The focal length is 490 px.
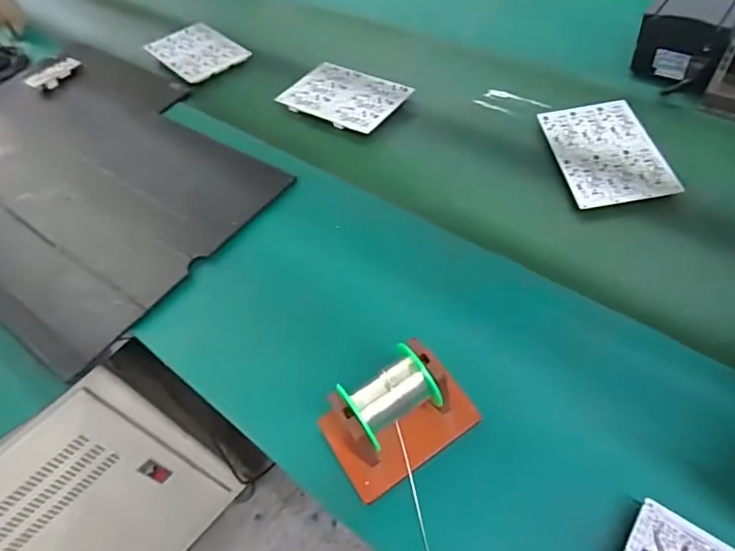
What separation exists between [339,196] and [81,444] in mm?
519

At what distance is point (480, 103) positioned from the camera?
31.72 inches

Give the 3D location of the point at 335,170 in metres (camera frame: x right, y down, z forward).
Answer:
(-0.047, -0.164, 0.772)

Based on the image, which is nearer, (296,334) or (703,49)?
(296,334)

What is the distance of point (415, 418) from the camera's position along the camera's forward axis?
481 millimetres

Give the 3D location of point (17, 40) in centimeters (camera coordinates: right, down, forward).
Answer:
(-76.5, -51.9, 116.1)

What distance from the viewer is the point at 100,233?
0.741m

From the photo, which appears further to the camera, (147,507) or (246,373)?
(147,507)

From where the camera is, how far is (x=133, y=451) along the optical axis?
2.772 feet

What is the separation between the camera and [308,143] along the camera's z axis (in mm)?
797

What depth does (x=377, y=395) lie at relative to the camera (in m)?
0.432

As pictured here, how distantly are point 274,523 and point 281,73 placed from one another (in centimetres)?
97.7

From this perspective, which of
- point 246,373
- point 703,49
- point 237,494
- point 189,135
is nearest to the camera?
point 246,373

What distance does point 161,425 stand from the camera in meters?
0.867

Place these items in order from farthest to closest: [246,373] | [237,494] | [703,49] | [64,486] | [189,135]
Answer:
1. [237,494]
2. [189,135]
3. [64,486]
4. [703,49]
5. [246,373]

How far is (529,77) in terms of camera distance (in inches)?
32.95

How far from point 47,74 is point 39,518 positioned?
0.822 m

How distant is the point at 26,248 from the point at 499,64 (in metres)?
0.812

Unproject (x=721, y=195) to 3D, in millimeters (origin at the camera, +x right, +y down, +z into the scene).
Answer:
(477, -109, 616)

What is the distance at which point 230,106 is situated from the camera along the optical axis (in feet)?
2.946

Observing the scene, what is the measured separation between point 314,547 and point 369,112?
0.946 m

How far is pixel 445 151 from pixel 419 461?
1.605 feet
